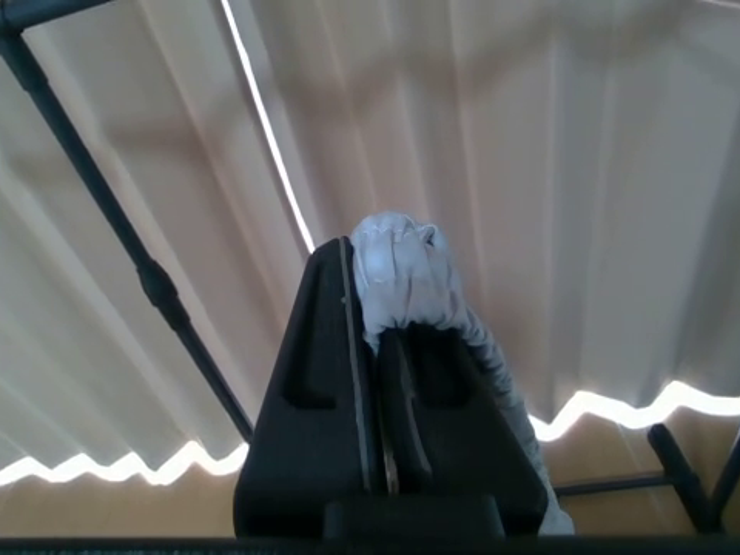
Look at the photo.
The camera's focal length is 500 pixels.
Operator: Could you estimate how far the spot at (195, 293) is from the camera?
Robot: 905 millimeters
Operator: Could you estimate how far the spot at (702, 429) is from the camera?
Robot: 1196 millimeters
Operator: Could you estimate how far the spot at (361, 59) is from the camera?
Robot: 680 millimeters
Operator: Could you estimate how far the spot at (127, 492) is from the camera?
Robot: 1355 millimeters
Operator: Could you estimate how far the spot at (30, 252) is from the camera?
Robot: 887 millimeters
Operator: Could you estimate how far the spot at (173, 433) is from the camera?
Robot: 1339 millimeters
